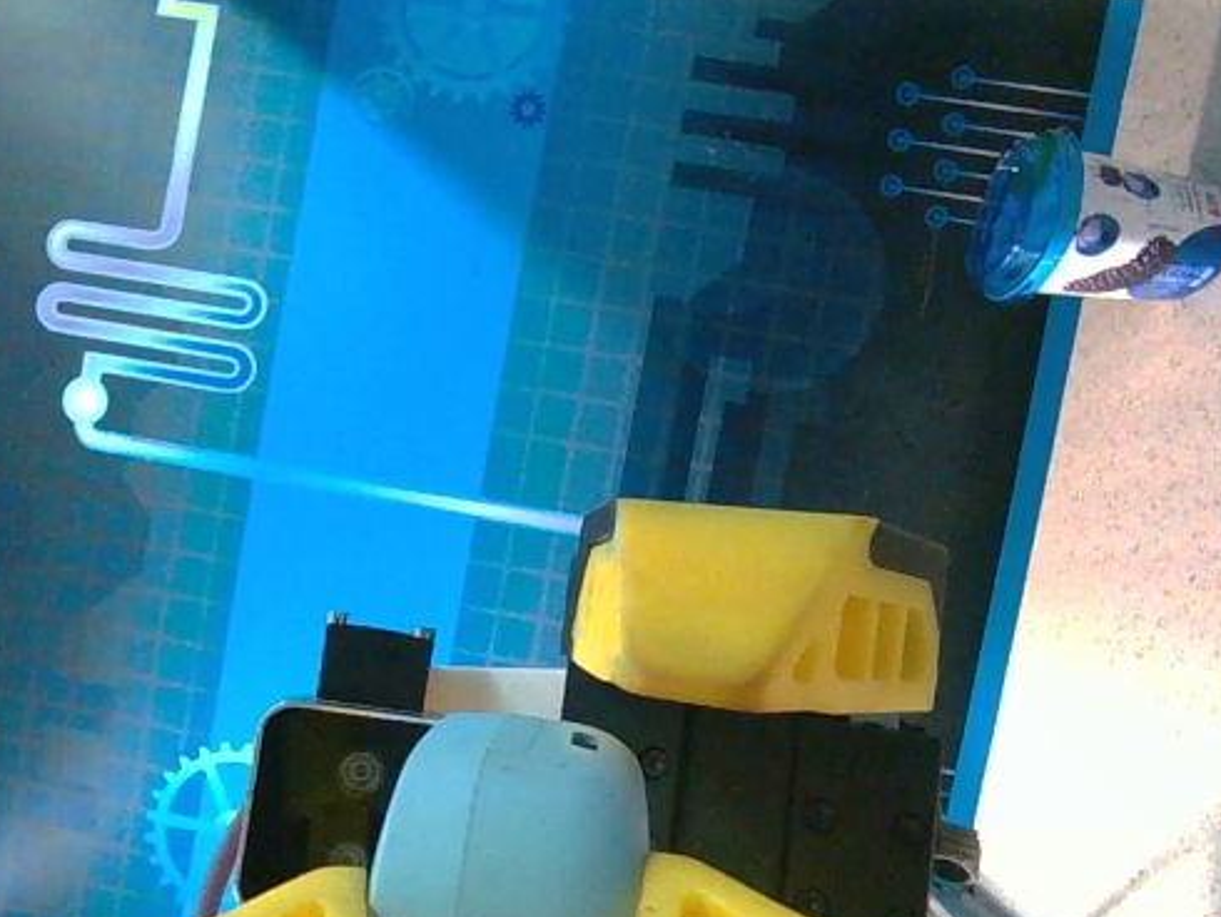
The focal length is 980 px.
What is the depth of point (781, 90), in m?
0.773
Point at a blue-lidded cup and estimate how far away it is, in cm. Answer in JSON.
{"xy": [1080, 225], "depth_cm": 51.5}
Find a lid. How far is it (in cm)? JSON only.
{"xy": [1037, 183], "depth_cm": 53.9}
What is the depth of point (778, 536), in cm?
12.2
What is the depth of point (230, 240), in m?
0.815
